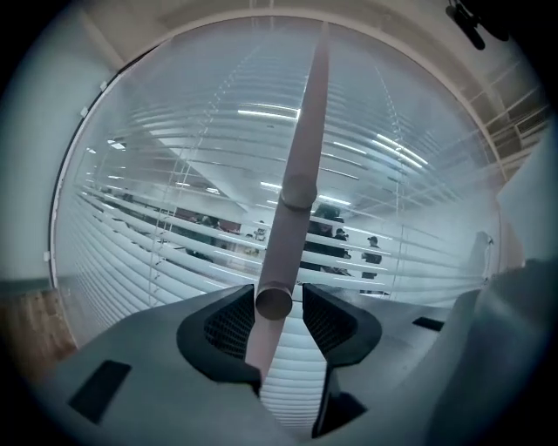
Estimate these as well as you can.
Estimate the camera's range to the spot at pixel (277, 308).
A) 23.0 centimetres
B) 14.7 centimetres
C) 9.5 centimetres
Answer:
C
